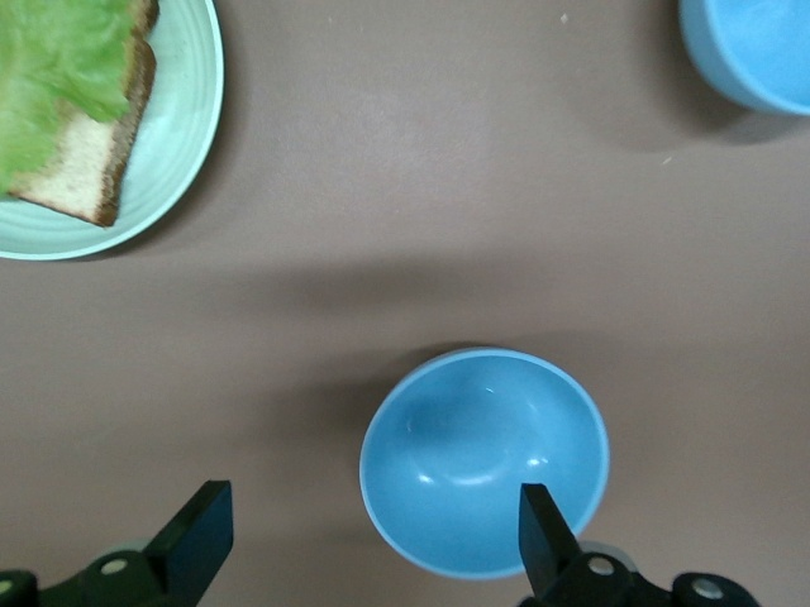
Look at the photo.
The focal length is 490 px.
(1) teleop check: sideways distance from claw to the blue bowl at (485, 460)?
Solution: It comes to 5.7 cm right.
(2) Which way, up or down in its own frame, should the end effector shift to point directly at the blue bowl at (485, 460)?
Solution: Go down.
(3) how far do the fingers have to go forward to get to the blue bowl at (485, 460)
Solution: 13.5 cm ahead.
